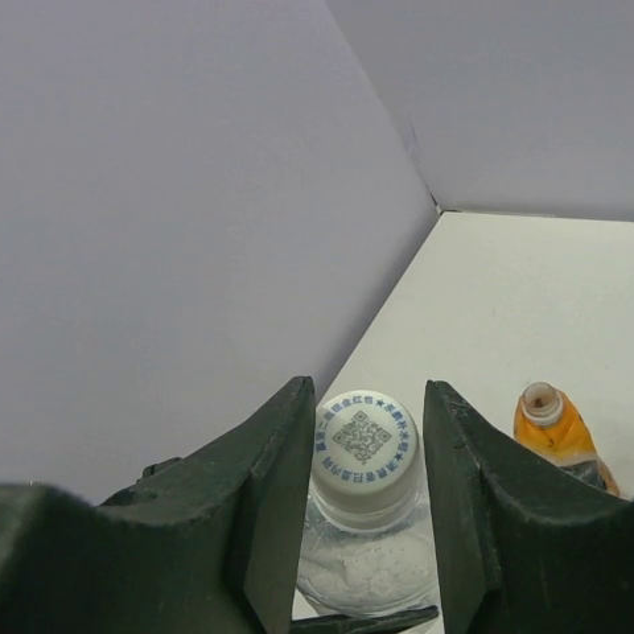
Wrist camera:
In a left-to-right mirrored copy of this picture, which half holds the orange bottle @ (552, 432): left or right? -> Left.
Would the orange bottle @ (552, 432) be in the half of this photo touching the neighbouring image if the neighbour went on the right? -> Yes.
